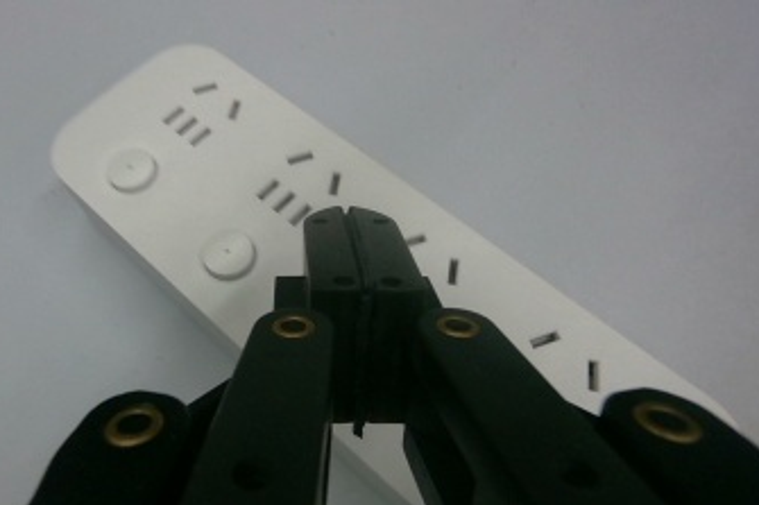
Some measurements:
Q1. The round button at pixel [227, 254] from the white power strip at pixel [195, 159], distance? Report lengths in centimetres. A rough figure will do. Number only.
A1. 3

Q2. I'm wondering whether the round button at pixel [227, 254] is less wide than 3.3 centimetres.
A2. Yes

